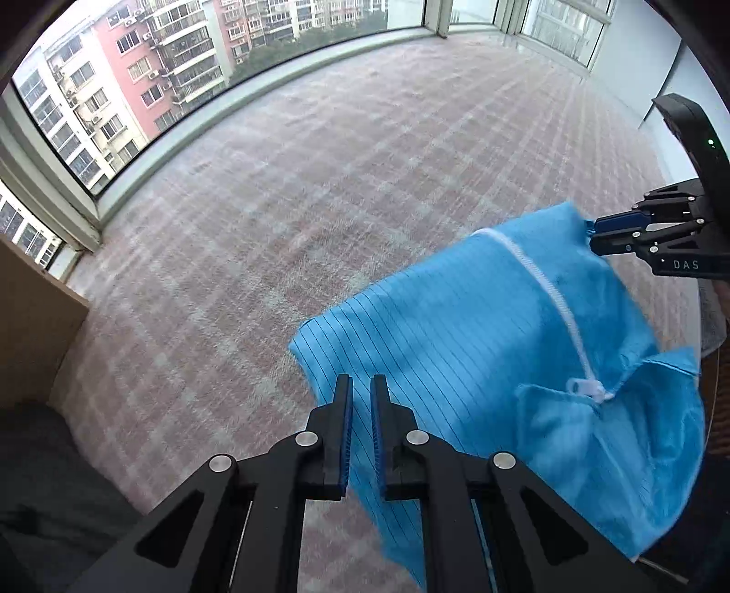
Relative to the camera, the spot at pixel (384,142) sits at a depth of 242 millimetres.
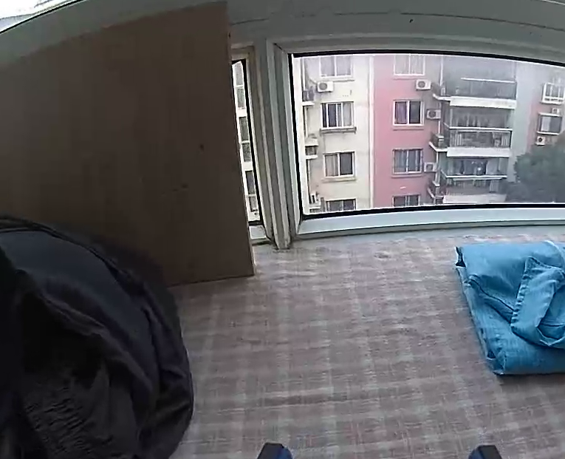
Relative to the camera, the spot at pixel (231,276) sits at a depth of 667 millimetres.
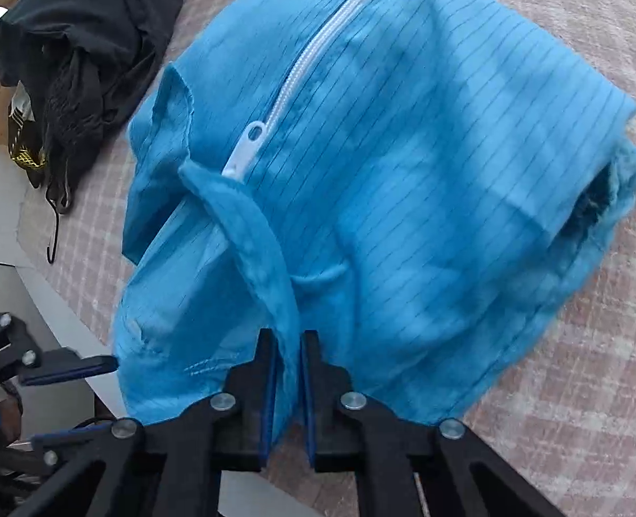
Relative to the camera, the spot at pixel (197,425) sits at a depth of 64 millimetres.
